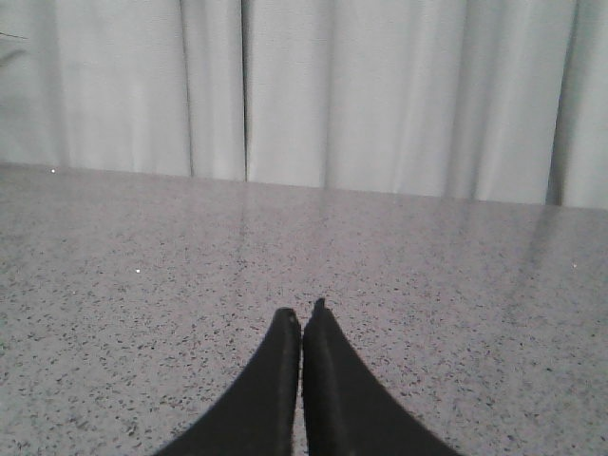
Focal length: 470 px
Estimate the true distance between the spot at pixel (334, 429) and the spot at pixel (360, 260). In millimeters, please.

348 millimeters.

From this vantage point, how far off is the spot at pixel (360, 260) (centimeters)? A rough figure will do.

41 centimeters.

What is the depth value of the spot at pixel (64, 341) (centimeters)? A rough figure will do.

27 centimeters.

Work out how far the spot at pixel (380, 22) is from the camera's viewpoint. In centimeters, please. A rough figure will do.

56 centimeters.

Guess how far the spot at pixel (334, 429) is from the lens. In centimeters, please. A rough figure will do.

7 centimeters.

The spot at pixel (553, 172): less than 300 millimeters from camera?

No.

